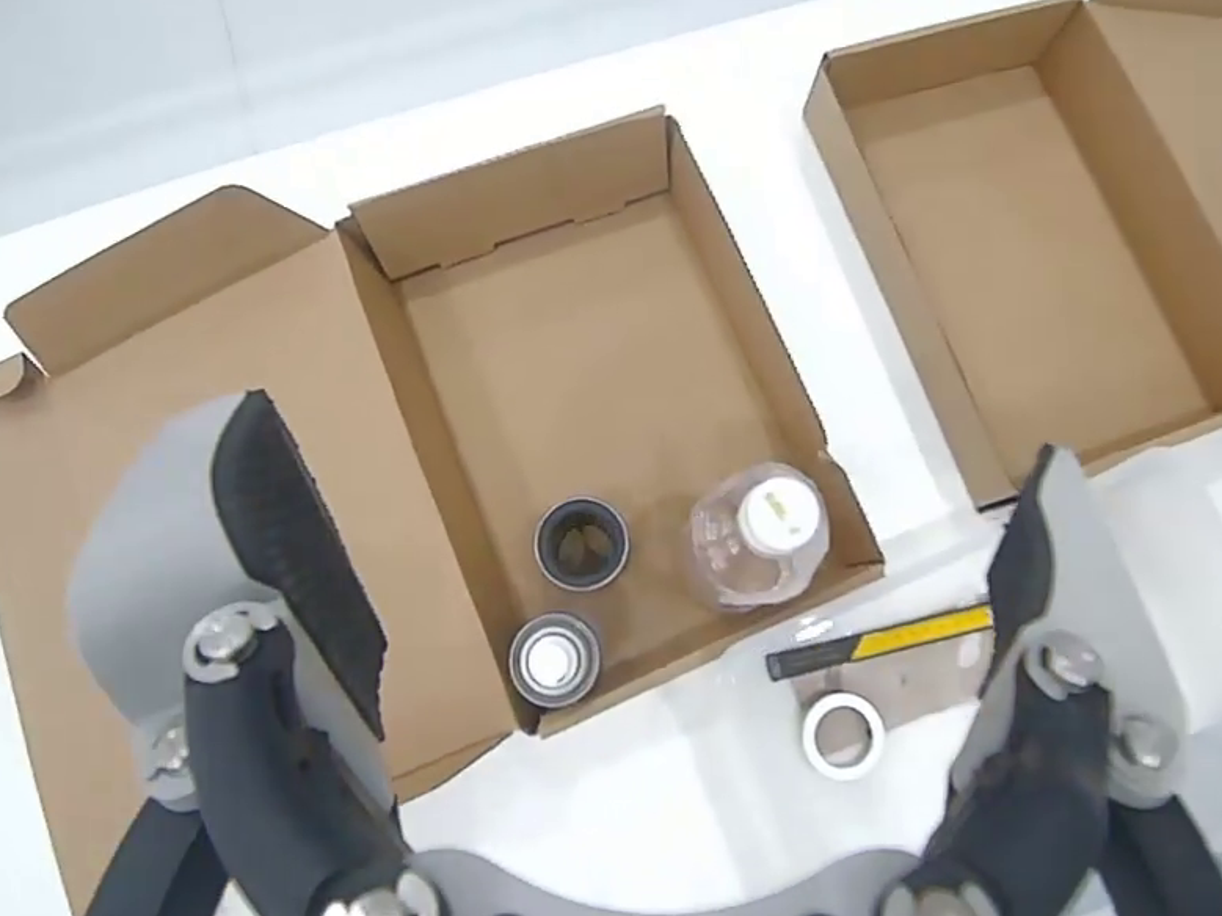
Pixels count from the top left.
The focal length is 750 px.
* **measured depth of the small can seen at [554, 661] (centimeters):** 36
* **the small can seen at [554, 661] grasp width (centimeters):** 4
